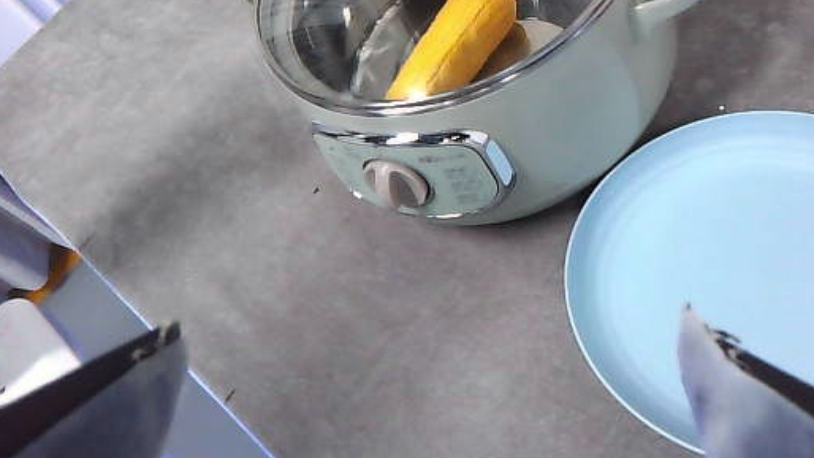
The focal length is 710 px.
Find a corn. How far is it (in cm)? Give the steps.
Pixel: (477, 15)
Edges: (429, 28), (482, 65)
Size in pixels = √((482 − 429)² + (65 − 28)²) = 65 px
Real size ≈ 4.2 cm
Depth = focal length × real size ÷ size in pixels = 710 × 4.2 ÷ 65 = 45.9 cm
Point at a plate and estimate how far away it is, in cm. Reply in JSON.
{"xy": [779, 221], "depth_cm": 40.1}
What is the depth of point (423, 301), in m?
0.457
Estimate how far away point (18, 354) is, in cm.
56.0
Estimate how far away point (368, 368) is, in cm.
44.5
